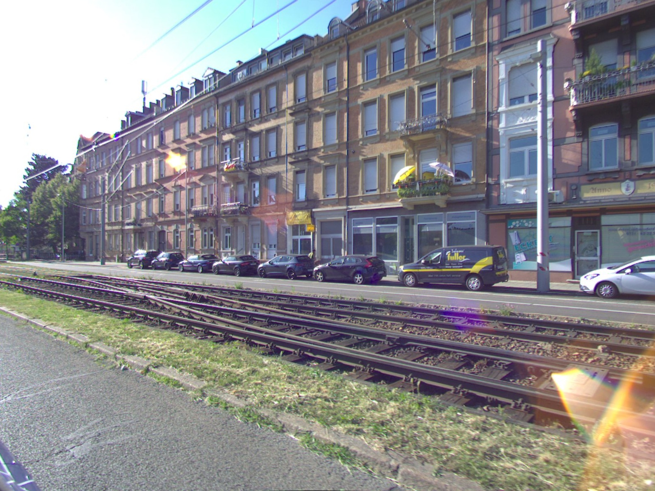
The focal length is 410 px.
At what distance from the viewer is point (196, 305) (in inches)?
410

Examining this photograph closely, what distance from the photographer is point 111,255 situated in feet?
170

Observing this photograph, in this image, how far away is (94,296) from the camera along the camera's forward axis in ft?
43.6

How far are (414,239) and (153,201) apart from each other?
3159 cm

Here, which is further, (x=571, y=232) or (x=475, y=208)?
(x=475, y=208)

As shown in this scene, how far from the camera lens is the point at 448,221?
22.8m

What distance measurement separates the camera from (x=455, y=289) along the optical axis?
17.6 meters

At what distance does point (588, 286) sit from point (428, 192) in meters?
9.52

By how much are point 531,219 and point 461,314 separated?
43.1 feet

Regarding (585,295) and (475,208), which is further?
(475,208)

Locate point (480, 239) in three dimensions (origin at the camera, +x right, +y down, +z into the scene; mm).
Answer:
(8002, -302, 21578)

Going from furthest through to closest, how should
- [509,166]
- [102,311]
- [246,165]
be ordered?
[246,165]
[509,166]
[102,311]

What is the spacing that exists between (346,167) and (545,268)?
14425mm

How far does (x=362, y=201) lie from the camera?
26460 mm

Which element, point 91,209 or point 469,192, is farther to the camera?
point 91,209

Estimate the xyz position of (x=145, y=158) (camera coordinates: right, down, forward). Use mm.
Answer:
(-20931, -9752, 46340)

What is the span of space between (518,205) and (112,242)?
48.6 metres

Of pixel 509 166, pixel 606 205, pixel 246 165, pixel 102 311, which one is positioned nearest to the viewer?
pixel 102 311

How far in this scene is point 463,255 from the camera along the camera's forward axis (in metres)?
17.4

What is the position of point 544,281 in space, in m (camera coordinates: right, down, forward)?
(10.21, 1.64, 19.54)

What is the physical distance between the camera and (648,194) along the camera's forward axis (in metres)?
17.2

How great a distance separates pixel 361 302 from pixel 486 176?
45.2ft

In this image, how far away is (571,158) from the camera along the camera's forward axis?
18991 millimetres
